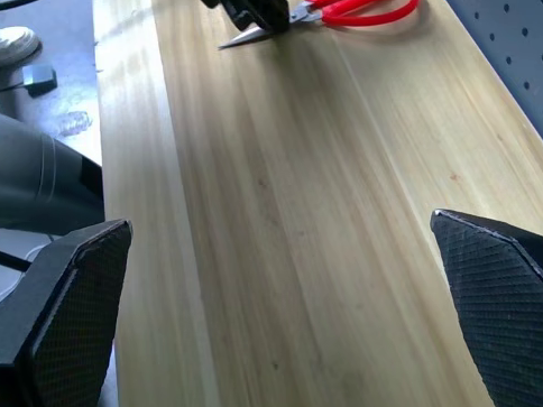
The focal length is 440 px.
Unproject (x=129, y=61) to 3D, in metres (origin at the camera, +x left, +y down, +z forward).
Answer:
(0.114, -0.115, 0.350)

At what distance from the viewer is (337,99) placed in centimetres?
31.4

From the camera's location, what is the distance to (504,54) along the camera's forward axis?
31.3cm

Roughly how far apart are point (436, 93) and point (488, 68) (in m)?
0.04

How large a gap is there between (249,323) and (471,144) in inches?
7.03

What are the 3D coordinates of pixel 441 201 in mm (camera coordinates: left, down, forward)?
(-101, -1, 271)

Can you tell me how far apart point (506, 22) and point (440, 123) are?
8.8 cm

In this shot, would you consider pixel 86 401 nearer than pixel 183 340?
Yes

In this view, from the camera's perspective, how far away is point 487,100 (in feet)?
0.99

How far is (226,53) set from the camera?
0.34 m

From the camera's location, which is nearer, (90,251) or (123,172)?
(90,251)

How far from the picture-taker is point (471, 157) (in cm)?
28.3

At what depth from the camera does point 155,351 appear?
24.2 cm

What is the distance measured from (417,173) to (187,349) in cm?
17.3

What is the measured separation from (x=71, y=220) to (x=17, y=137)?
0.10 meters

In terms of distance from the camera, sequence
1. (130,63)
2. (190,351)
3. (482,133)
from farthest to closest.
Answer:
(130,63), (482,133), (190,351)

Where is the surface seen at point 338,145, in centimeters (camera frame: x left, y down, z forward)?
(-4.4, -3.8, 29.6)

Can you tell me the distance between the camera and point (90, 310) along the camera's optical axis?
7.4 cm

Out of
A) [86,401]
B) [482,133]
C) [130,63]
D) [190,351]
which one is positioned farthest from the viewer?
[130,63]

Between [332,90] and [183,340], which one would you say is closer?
[183,340]

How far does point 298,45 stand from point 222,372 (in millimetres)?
242

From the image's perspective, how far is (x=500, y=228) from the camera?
0.09 m

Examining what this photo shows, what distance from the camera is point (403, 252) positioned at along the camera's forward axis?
258 mm
